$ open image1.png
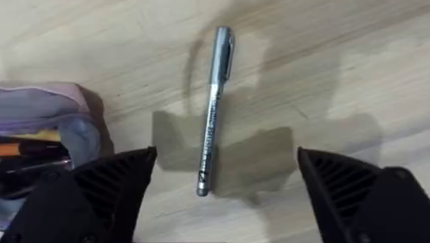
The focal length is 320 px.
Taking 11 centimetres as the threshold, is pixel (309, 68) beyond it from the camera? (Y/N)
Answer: Y
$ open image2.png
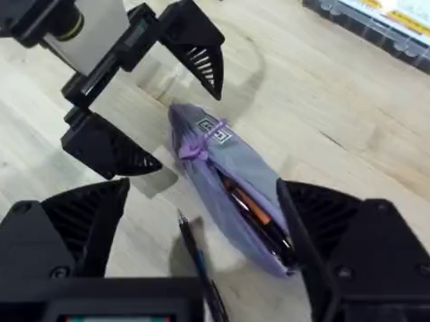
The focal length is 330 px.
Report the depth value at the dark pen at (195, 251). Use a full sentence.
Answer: From where the picture was taken, the dark pen at (195, 251) is about 38.0 centimetres away.
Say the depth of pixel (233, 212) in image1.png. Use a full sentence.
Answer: The z-distance from the camera to pixel (233, 212) in image1.png is 28.3 centimetres.
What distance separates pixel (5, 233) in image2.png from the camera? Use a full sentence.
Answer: Relative to the camera, pixel (5, 233) in image2.png sits at a depth of 12.4 centimetres.
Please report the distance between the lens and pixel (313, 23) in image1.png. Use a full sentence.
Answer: The range from the camera to pixel (313, 23) in image1.png is 24.7 centimetres.
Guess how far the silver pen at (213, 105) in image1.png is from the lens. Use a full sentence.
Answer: The range from the camera to the silver pen at (213, 105) in image1.png is 25.8 centimetres.
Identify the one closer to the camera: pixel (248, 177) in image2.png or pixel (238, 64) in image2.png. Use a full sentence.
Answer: For pixel (248, 177) in image2.png versus pixel (238, 64) in image2.png, closer to the camera is pixel (248, 177) in image2.png.
